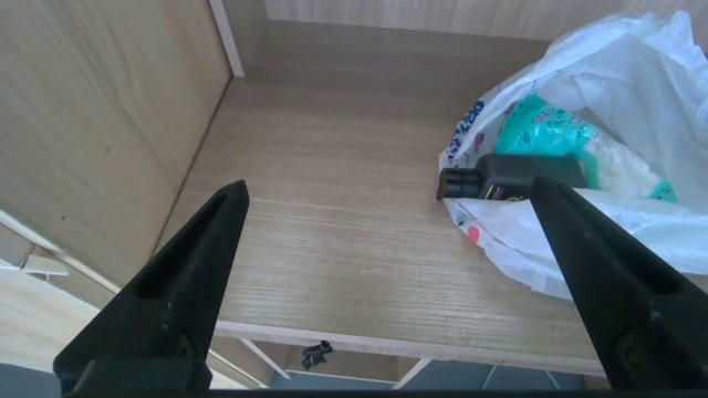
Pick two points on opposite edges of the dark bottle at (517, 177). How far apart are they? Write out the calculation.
Physical span ≈ 12.7 cm
Opposite edges: (439, 176), (584, 178)
Span in pixels = √((584 − 439)² + (178 − 176)²) = 145 px
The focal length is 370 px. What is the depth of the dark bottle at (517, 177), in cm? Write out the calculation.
Distance from the camera = focal length × physical span ÷ span in pixels = 370 × 12.7 ÷ 145 = 32.4 cm
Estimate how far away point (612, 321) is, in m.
0.087
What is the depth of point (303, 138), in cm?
41.8
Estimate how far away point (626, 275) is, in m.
0.084
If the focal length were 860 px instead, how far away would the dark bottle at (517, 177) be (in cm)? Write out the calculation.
Distance from the camera = focal length × physical span ÷ span in pixels = 860 × 12.7 ÷ 145 = 75.3 cm
